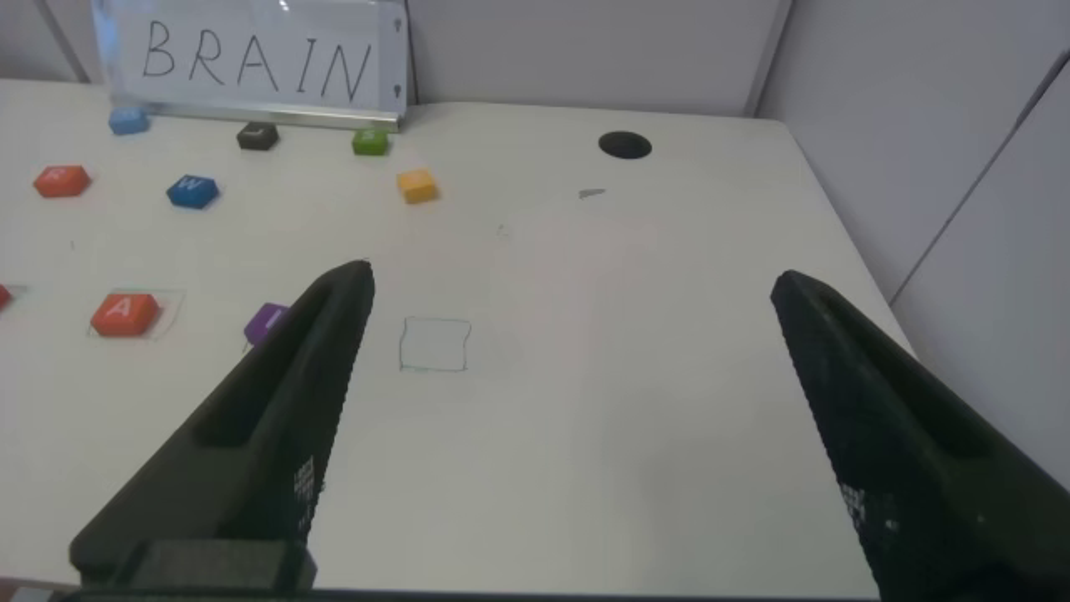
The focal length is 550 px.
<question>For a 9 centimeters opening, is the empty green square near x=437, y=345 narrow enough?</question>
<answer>Yep</answer>
